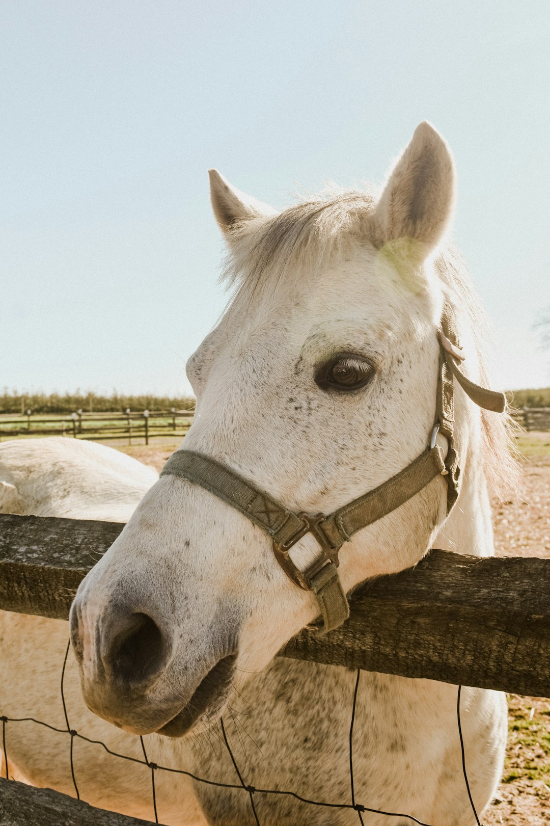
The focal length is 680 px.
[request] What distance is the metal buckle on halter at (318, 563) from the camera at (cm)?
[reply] 54.4 centimeters or so.
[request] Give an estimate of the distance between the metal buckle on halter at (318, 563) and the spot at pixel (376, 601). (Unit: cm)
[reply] 5.5 centimeters or so.
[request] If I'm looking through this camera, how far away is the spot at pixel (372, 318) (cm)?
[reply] That's 57.6 centimeters.
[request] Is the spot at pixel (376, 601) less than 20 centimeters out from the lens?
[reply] No
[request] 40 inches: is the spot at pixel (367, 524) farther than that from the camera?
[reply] No
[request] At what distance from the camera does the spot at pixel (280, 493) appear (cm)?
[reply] Roughly 54.4 centimeters from the viewpoint.
